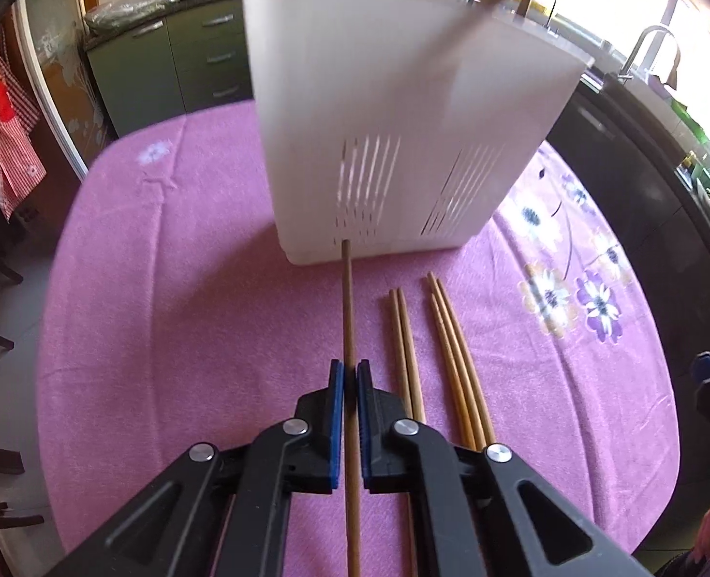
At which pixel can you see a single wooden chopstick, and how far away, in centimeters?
(348, 298), 14.2 centimeters

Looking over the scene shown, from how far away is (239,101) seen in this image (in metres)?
1.332

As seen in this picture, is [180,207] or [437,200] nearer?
[437,200]

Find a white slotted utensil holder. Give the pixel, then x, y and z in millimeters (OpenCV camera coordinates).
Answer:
(391, 139), at (14, -59, 107)

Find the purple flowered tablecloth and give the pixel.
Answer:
(167, 288)

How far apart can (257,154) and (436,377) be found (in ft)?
0.743

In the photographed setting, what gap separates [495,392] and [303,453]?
5.41 inches

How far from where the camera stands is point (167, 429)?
5.09 inches

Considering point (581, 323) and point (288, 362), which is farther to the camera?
point (581, 323)

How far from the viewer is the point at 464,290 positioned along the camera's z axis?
19.2cm

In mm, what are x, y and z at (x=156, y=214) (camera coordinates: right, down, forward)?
(-158, -60, 194)

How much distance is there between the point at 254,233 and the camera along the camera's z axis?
7.64 inches

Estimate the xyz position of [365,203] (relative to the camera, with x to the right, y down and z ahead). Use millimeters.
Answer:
(5, -42, 141)

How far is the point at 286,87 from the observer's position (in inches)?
3.07

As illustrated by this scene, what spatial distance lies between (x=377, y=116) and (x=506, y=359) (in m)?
0.160

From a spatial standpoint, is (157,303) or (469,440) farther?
(157,303)

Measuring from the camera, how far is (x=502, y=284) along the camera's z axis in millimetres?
198

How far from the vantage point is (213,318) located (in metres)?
0.164

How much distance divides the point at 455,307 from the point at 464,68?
0.142m

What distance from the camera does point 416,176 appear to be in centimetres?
13.0
